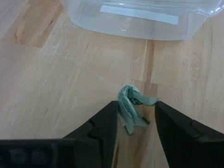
**How far is the spot at pixel (151,16) from me, looking through this camera?**
15.3 cm

**Which is farther from the spot the photo was taken from, the crumpled pale green paper packet seen at (130,105) or the spot at pixel (144,72)?**
The spot at pixel (144,72)

**Distance of the spot at pixel (116,25) from the lens?**
15.0 cm

**What's the range from the camera to the spot at pixel (188,140)?**
5.9 cm

**Camera distance of the spot at pixel (6,106)?**
12.4 cm

**Find the depth of the spot at pixel (193,114).**
11.1 cm

**Find the depth of the spot at pixel (136,144).**
10.5 cm

**Straight-line distance, the crumpled pale green paper packet seen at (130,105) to the spot at pixel (116,25)?**
8.5 cm

